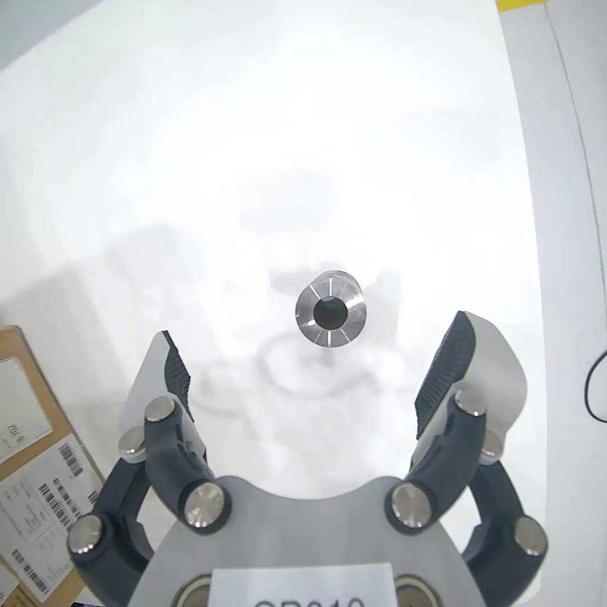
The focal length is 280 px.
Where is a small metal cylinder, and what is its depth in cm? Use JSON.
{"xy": [330, 317], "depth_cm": 14.3}
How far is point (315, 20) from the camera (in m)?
0.158
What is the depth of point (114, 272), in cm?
21.0
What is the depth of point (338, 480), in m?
0.233
